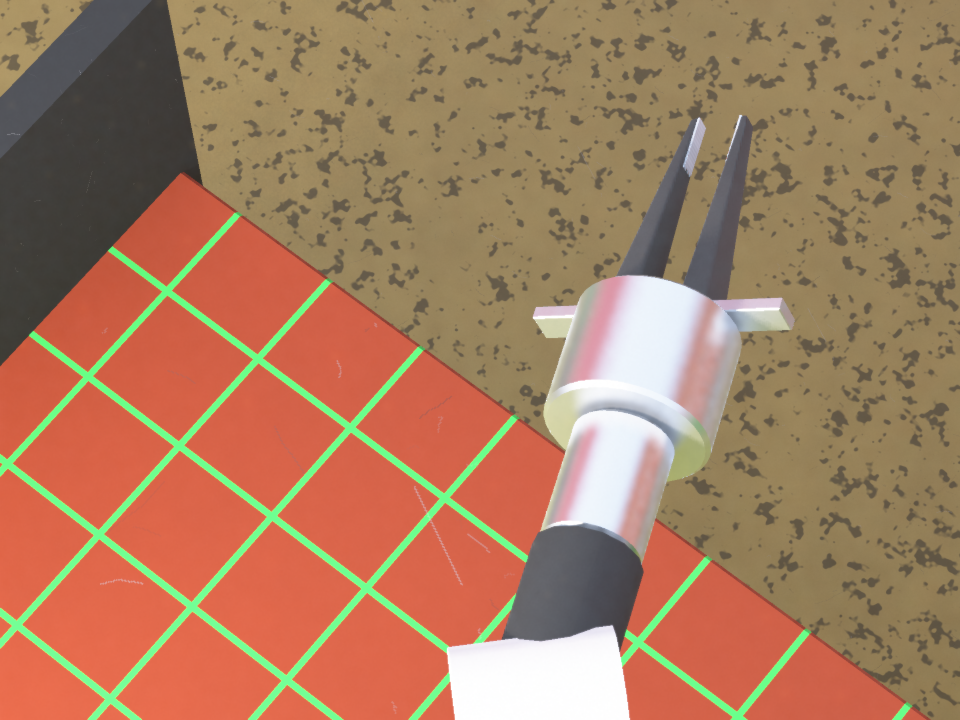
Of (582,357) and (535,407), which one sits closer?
(582,357)

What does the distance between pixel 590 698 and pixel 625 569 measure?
6.6 centimetres

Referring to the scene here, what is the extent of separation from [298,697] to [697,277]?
1.006 ft

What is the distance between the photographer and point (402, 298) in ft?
8.28

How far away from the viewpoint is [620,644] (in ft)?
4.59

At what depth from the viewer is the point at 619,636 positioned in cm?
139.8

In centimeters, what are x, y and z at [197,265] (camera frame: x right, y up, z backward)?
(-13.3, 4.5, -174.4)

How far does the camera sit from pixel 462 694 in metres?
1.36

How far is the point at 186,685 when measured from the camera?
5.441 ft

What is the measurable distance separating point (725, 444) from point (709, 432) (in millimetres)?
1035

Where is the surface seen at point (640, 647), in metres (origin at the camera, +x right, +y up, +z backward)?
(0.072, -0.129, -1.662)

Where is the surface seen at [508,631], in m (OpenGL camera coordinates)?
(0.011, -0.102, -1.393)

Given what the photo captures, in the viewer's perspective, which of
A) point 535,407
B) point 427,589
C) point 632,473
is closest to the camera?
point 632,473

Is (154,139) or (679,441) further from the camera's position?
(154,139)

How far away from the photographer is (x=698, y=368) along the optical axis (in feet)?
4.73

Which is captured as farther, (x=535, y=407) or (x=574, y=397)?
(x=535, y=407)

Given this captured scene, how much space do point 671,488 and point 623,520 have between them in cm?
105.3

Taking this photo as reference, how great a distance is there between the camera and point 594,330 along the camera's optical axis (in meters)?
1.45

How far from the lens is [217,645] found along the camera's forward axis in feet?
5.47

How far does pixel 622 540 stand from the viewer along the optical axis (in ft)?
4.63

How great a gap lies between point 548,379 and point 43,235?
0.86m

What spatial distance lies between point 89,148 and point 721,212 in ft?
1.05

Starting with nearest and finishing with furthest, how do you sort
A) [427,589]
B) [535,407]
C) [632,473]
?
[632,473] < [427,589] < [535,407]
